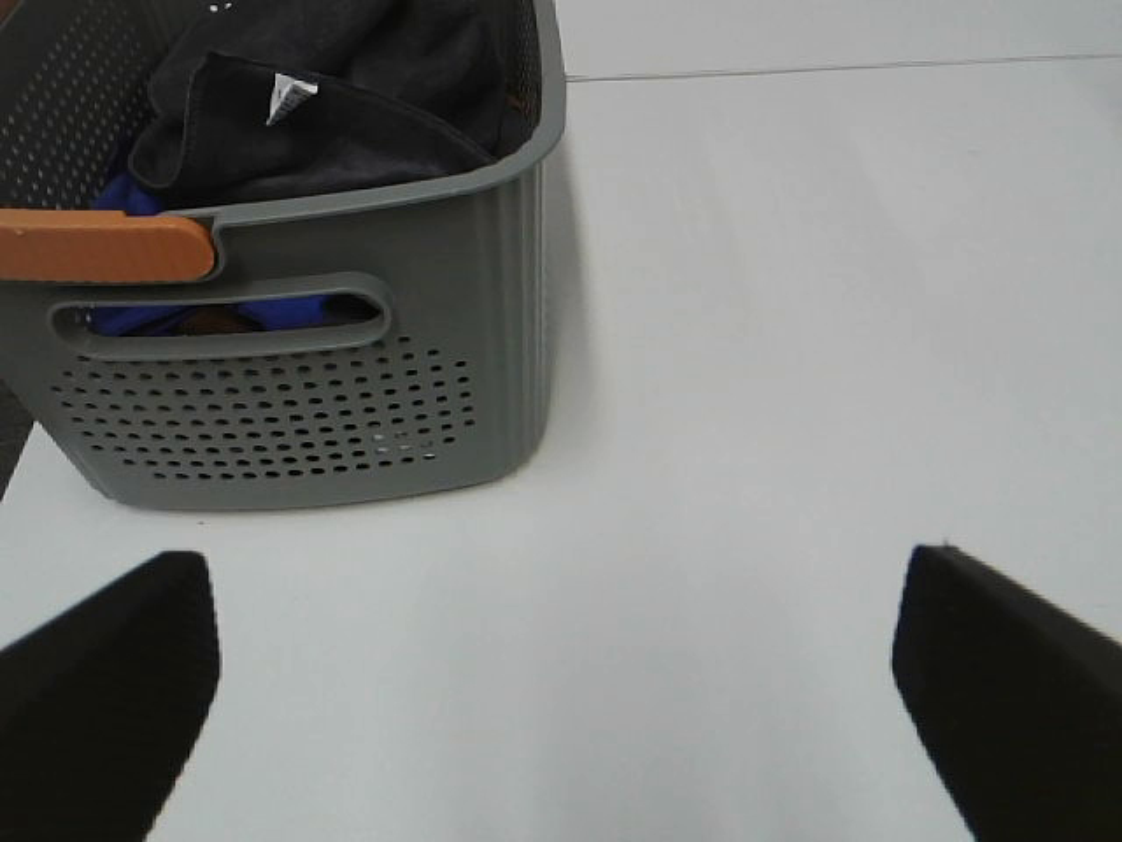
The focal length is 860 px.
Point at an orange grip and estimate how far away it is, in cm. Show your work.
Position in the image: (106, 246)
Endpoints: (106, 285), (108, 211)
Apparent size = sqrt((108 - 106)^2 + (285 - 211)^2) = 74 px
True size: about 2.5 cm
Distance from the camera = focal length * true size / apparent size = 860 * 2.5 / 74 = 29.1 cm
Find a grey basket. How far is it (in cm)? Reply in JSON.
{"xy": [300, 423], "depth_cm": 36.7}
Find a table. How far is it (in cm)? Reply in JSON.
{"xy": [789, 351], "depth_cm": 49.3}
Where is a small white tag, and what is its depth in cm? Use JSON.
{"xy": [284, 97], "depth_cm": 44.7}
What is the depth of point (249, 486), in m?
0.402
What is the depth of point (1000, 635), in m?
0.098
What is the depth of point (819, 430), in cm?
45.4
